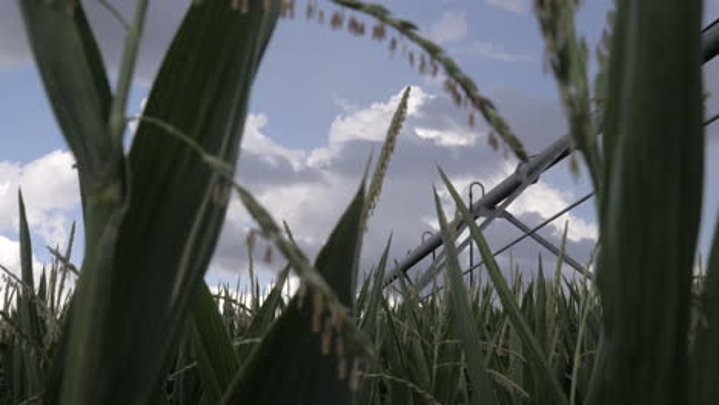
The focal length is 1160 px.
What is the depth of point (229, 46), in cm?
151.9
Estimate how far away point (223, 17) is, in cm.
152.2
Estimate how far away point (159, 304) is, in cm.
147.9
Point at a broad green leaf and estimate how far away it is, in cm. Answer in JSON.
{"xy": [265, 315], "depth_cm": 228.8}
